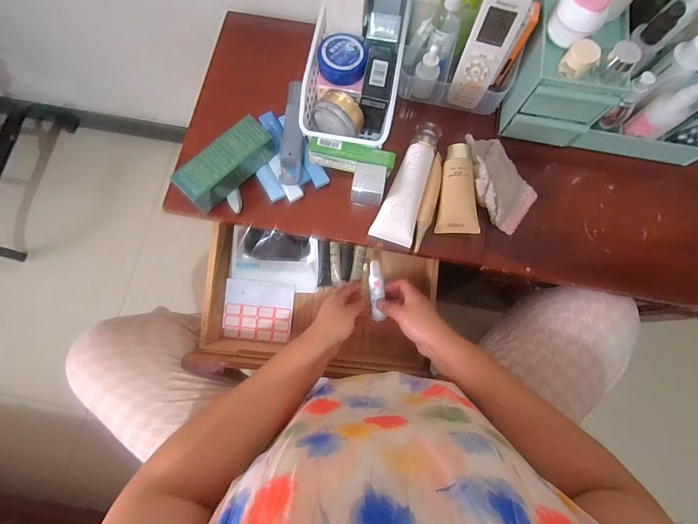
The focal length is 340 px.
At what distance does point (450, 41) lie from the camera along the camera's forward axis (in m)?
0.480

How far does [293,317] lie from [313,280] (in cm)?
7.4

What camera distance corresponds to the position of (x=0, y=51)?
30.81 inches

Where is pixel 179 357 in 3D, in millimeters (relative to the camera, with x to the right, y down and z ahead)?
(-258, 145, 515)

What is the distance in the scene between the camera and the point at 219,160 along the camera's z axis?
0.445 meters

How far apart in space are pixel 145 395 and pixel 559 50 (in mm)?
710

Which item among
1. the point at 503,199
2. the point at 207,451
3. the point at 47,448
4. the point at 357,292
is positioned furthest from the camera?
the point at 47,448

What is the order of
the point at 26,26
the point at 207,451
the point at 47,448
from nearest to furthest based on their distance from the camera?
the point at 207,451, the point at 26,26, the point at 47,448

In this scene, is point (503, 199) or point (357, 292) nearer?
point (503, 199)

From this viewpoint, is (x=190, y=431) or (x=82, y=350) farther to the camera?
(x=82, y=350)

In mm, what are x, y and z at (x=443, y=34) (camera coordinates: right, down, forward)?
(133, -319, 476)

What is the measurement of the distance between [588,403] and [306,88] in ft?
1.877

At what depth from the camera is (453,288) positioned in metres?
0.839

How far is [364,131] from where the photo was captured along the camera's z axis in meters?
0.518

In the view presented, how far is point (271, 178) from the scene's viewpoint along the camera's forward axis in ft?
1.612

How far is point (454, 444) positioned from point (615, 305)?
0.348 metres

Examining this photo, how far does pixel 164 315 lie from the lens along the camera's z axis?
57.6 cm

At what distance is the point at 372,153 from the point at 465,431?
35.1 centimetres

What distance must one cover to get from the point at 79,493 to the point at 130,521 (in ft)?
2.616

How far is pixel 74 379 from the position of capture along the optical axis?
47.5 centimetres

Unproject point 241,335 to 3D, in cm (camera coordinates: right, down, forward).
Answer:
(-18.9, 12.9, 59.6)

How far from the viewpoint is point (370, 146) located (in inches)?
18.43
